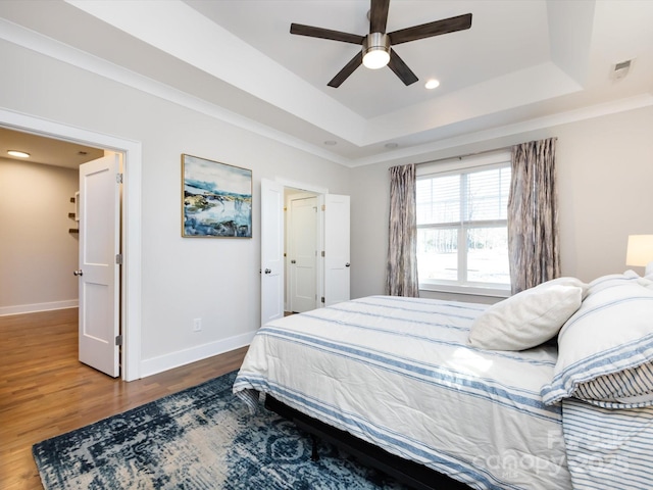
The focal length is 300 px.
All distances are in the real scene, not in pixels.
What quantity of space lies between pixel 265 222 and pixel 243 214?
0.94ft

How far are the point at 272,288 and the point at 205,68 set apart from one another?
2449mm

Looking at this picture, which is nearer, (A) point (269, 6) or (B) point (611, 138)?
(A) point (269, 6)

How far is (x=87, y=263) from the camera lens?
9.82 ft

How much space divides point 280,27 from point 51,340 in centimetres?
449

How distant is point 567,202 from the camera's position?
3396 millimetres

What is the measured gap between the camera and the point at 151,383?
258 cm

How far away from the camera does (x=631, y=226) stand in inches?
121

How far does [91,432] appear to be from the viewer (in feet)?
6.16

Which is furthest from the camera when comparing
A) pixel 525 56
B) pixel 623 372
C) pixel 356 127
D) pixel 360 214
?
pixel 360 214

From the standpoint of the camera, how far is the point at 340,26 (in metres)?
2.59

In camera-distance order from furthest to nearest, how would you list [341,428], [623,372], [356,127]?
[356,127] → [341,428] → [623,372]

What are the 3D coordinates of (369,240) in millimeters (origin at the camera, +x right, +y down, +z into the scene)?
(737, -78, 5031)

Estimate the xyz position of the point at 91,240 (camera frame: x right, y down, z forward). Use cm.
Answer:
(-235, -5, 295)

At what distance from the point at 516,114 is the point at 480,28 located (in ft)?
4.21

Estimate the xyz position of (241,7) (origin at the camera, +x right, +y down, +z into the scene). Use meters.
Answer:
(-0.68, -1.90, 2.37)

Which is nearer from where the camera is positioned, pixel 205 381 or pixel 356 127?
pixel 205 381

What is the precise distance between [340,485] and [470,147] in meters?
4.10

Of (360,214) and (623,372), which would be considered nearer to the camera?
(623,372)

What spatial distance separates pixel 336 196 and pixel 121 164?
291cm

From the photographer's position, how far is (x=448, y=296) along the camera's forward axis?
4.16 metres

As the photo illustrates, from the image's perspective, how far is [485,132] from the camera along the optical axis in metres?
3.92

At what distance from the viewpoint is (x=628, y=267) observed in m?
3.13
